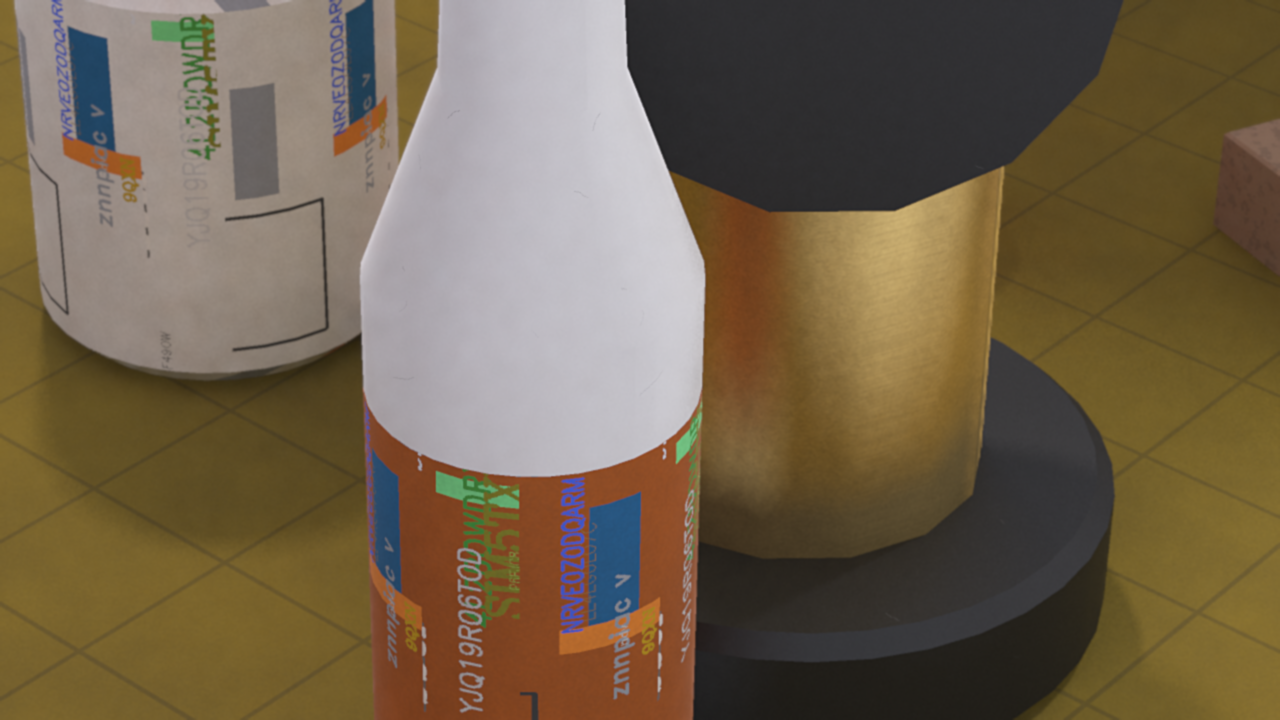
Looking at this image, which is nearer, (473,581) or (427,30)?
(473,581)

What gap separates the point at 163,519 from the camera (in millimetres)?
788

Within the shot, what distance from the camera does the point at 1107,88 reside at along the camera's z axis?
963mm

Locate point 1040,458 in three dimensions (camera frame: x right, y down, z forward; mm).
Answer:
(85, 21, 751)

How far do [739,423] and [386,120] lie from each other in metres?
0.161

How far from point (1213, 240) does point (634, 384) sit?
0.332 meters

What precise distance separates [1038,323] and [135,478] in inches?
8.77

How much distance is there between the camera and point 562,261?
58.7cm

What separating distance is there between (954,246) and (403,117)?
0.929ft

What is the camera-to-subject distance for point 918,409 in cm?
70.8

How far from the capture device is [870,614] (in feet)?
2.310

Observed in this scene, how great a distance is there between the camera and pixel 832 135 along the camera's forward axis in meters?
0.646

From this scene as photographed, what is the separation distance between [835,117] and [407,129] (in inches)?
12.19

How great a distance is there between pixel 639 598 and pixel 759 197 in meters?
0.081

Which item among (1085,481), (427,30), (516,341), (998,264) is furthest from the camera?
(427,30)

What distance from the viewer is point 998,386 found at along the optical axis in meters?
0.774

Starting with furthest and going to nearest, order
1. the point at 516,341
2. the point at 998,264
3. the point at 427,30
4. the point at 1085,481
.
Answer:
the point at 427,30, the point at 998,264, the point at 1085,481, the point at 516,341

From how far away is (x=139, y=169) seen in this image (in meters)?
0.799

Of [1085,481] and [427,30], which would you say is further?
[427,30]

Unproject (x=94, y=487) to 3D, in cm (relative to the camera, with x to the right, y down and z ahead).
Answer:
(-12.3, 2.9, 79.8)

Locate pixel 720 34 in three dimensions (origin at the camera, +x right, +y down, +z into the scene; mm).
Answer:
(14, -58, 635)

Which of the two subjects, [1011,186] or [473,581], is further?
[1011,186]

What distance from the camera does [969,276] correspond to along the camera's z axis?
27.66 inches
